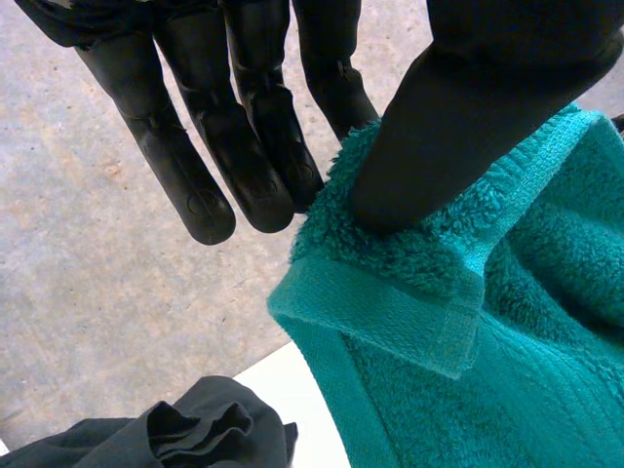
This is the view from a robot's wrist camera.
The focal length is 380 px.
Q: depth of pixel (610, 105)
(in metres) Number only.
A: 1.00
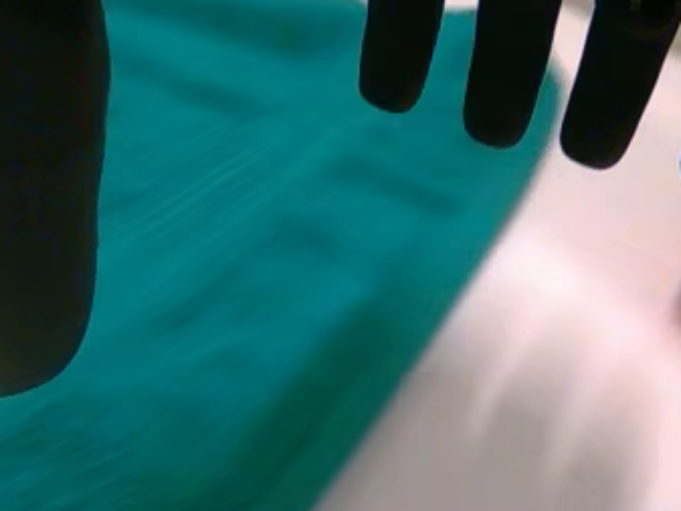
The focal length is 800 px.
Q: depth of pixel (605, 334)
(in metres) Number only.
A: 0.27
